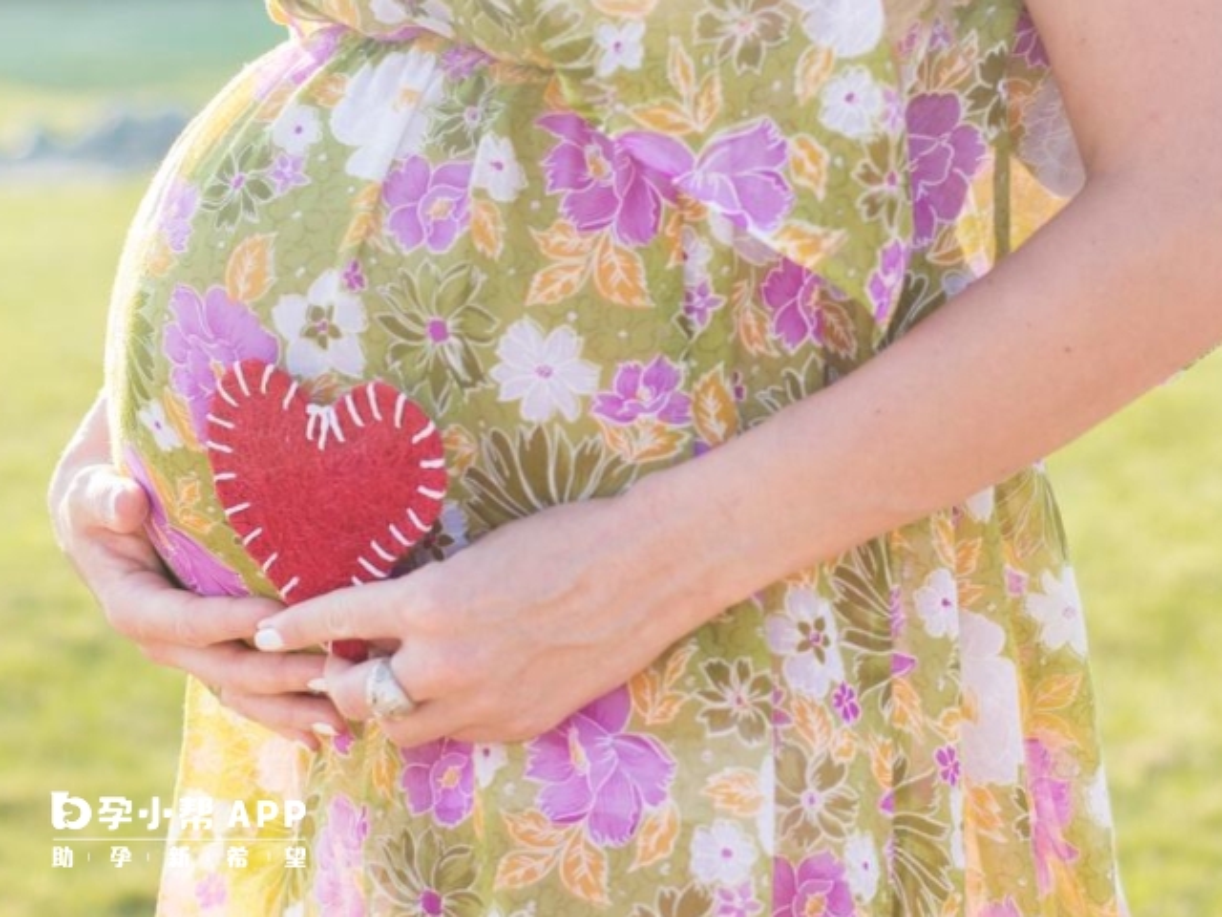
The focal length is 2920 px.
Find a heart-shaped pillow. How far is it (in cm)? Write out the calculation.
Pixel: (321, 478)
Edges: (218, 386), (409, 551)
Apparent size = sqrt((409 - 218)^2 + (551 - 386)^2) = 252 px
True size ≈ 9.8 cm
Depth = focal length * true size / apparent size = 2920 * 9.8 / 252 = 113.6 cm
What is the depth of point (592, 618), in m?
1.088
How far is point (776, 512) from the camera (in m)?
1.078
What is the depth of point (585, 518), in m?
1.093
